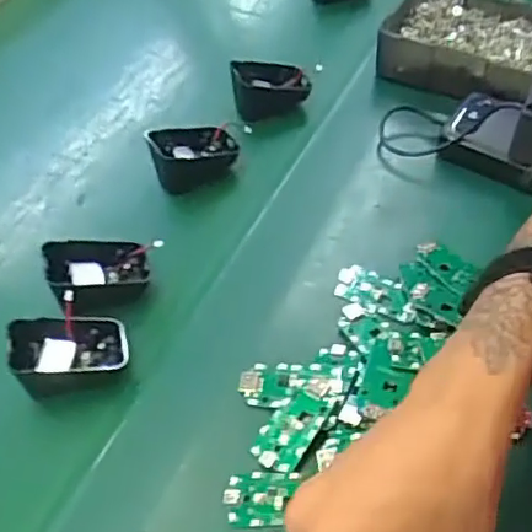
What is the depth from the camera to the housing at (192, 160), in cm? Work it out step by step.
Edge pixels: (149, 150), (240, 150)
Physical size parallel to the image plane ≈ 7.4 cm
Size in pixels = 240 - 149 = 91 px
Focal length ≈ 690 px
Depth = focal length · physical size / size in pixels = 690 · 7.4 / 91 = 56.1 cm
